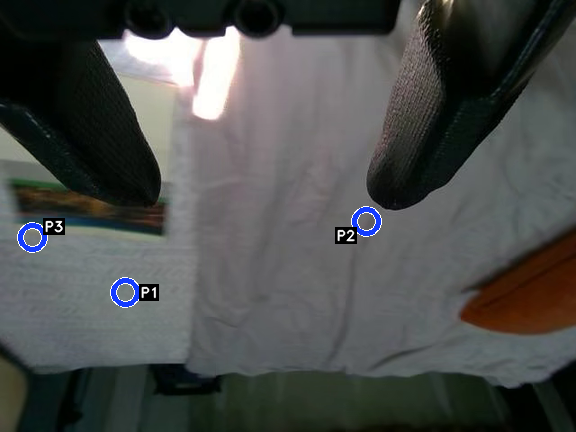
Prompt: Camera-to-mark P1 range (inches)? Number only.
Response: 29.0

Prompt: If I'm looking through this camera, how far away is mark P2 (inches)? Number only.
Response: 22.3

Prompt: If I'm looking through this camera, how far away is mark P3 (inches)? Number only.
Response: 22.5

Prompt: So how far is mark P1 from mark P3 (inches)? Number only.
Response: 8.5

